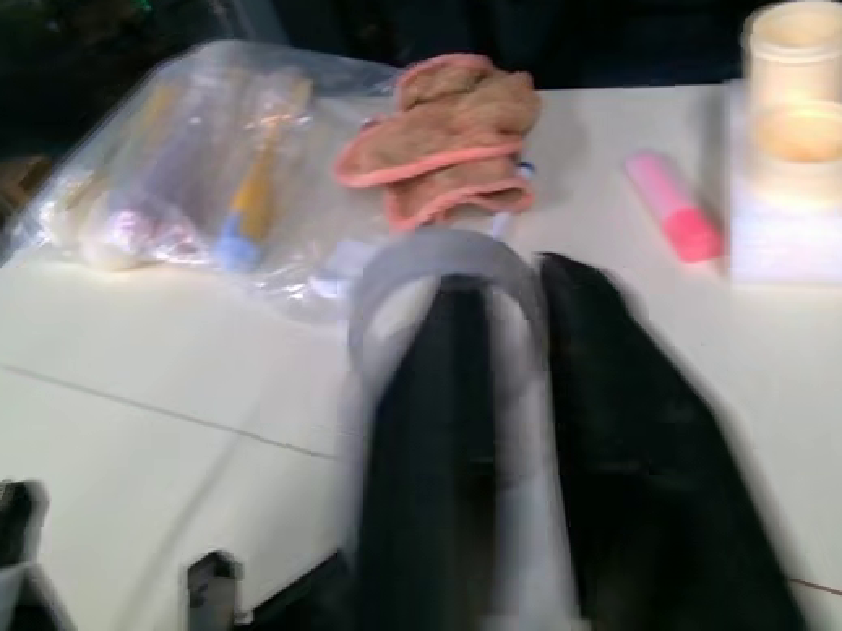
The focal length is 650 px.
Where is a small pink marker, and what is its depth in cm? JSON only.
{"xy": [672, 205], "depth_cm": 42.0}
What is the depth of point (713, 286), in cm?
37.9
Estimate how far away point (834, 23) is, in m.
0.346
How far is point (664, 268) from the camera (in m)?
0.399
